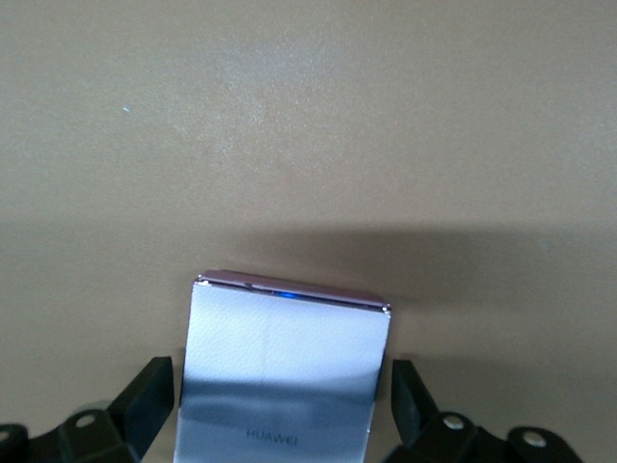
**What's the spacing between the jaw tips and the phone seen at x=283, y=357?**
approx. 2.7 cm

